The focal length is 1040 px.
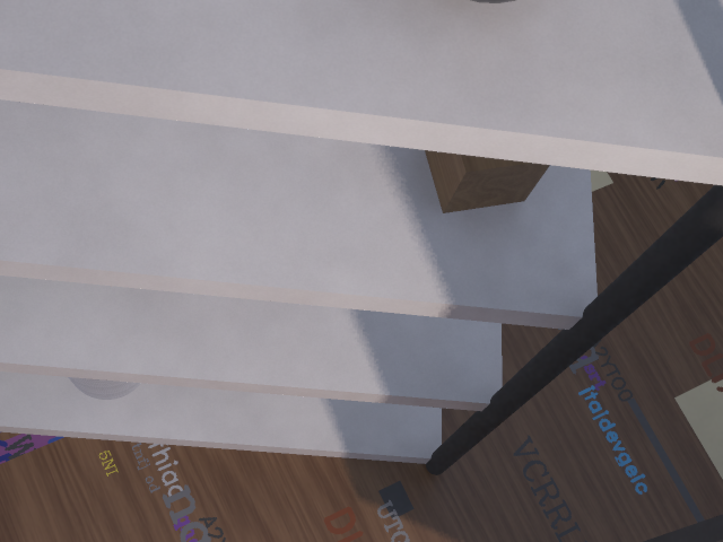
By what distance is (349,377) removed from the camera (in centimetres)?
53.4

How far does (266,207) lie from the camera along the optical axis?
41.5cm

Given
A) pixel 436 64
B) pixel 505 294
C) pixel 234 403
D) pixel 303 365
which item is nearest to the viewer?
pixel 436 64

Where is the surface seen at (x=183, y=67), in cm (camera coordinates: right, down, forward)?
(-4.8, -5.5, 28.0)

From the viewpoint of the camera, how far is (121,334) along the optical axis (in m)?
0.522

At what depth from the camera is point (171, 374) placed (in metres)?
0.519

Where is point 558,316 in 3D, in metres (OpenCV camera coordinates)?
(0.080, 0.019, 0.421)

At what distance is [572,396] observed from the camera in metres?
0.712

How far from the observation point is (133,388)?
0.641m

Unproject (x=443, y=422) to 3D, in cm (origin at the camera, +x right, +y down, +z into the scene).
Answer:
(5.4, 10.1, 68.9)

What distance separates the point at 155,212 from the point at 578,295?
0.568 feet

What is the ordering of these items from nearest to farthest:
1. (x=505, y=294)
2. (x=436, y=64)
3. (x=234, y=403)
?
(x=436, y=64) → (x=505, y=294) → (x=234, y=403)

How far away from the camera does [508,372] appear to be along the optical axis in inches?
27.98

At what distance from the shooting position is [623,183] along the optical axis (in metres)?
0.785

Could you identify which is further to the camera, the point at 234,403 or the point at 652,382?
the point at 652,382

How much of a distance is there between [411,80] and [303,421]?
1.307 ft

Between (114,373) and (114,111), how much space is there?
0.830 ft

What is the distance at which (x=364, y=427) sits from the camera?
26.08 inches

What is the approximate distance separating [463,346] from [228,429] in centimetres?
17.7

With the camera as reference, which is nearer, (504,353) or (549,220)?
(549,220)

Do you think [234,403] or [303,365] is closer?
[303,365]

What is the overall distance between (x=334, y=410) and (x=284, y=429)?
0.115 ft
